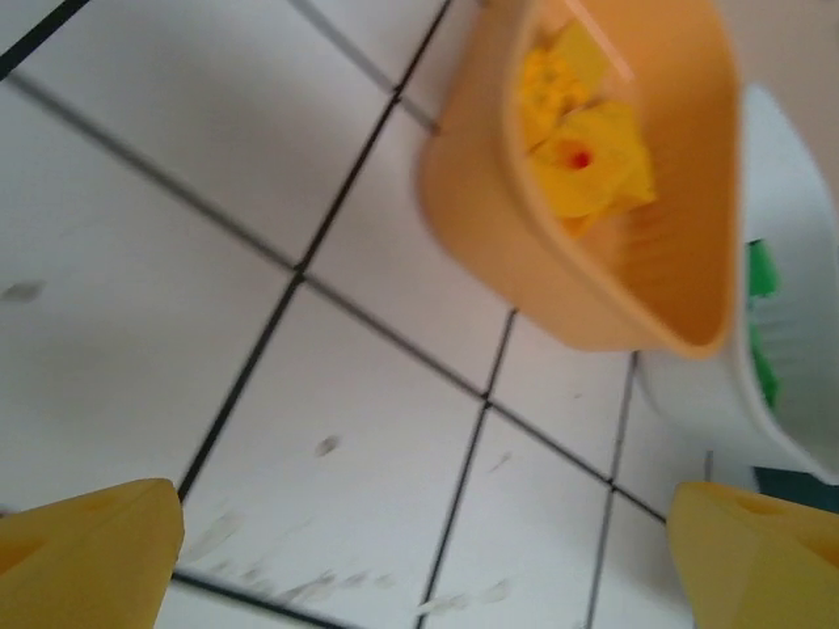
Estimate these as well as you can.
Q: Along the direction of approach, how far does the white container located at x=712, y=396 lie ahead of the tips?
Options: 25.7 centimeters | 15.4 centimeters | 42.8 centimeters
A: 15.4 centimeters
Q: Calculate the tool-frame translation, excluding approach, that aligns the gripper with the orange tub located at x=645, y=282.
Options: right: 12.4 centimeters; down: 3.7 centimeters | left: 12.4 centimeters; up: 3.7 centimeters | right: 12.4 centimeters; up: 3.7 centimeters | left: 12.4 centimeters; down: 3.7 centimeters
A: right: 12.4 centimeters; down: 3.7 centimeters
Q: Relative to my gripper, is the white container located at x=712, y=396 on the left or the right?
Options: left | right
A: right
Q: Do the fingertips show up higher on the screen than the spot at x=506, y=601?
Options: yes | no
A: yes
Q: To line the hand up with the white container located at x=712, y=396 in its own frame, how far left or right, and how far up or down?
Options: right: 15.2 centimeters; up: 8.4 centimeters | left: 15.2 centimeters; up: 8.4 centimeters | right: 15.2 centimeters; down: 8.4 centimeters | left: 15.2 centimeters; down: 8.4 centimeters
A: right: 15.2 centimeters; down: 8.4 centimeters
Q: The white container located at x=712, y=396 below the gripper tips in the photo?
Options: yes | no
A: no
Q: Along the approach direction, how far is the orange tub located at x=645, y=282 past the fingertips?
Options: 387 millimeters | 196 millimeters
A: 196 millimeters
